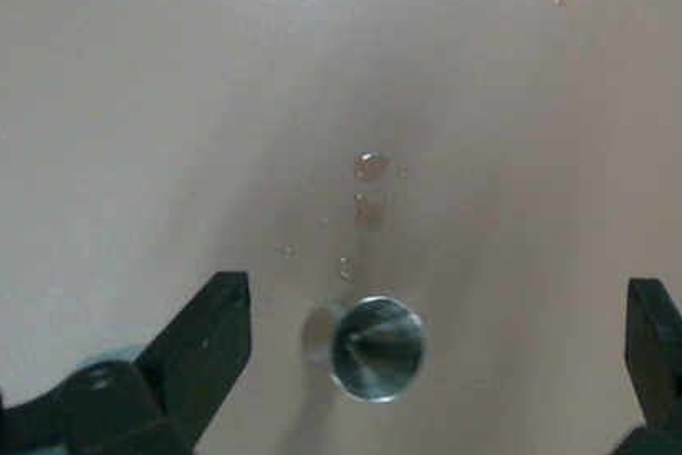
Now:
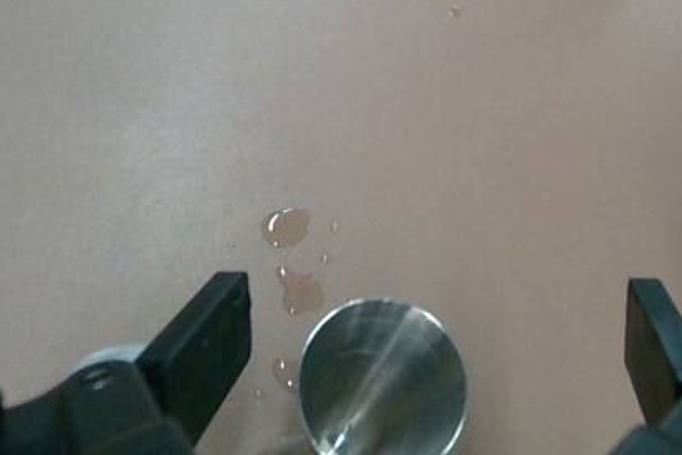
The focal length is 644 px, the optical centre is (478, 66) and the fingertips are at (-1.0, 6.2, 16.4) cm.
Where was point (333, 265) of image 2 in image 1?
[397, 202]
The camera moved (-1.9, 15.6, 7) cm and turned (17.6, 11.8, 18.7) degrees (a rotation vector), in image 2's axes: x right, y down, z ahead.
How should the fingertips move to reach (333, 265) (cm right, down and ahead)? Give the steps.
Match in image 1: (397, 202)
Lens distortion: small
Corrected for the turn = (397, 202) rotated by (-17.6, -11.8, -18.7) degrees = (332, 487)
Disparity in y = 487 - 265 = 222 px
Pixels from centre = 487 - 66 = 421 px
Depth = (focal length * move down - pixels from centre * move ahead) / disparity = (644 * 15.6 - 421 * 7) / 222 = (10046.4 - 2947) / 222 = 7099.4 / 222 = 32.0 cm
Right of the camera = (x - centre x) * depth / focal length = (333 - 478) * 32.0 / 644 = -7.2 cm
Down from the camera = (y - centre y) * depth / focal length = (265 - 66) * 32.0 / 644 = 9.9 cm
From the fingertips = (right, down, depth) - fingertips = (-7.2, 9.9, 32.0) - (-1.0, 6.2, 16.4) = (-6.2, 3.7, 15.6) cm
Would the fingertips close on that exact spot? no
